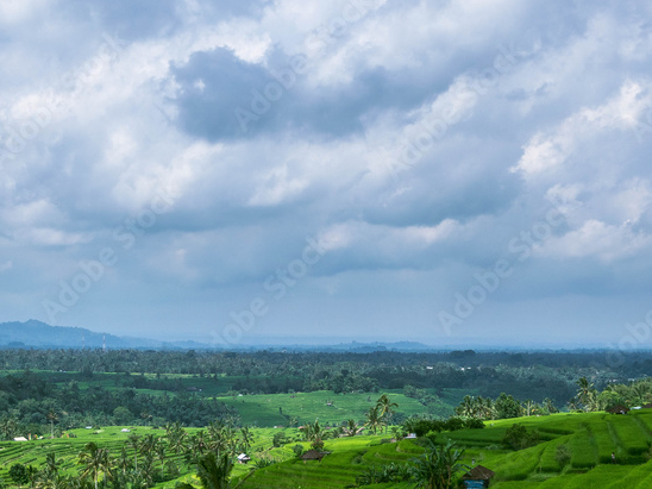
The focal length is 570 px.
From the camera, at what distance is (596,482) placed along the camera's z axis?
150 feet

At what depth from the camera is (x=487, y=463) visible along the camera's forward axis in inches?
2797

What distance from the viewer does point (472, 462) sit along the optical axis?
7039cm

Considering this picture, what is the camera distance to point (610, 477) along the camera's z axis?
4804cm

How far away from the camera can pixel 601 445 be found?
6962 cm

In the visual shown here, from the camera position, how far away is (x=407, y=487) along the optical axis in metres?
67.1
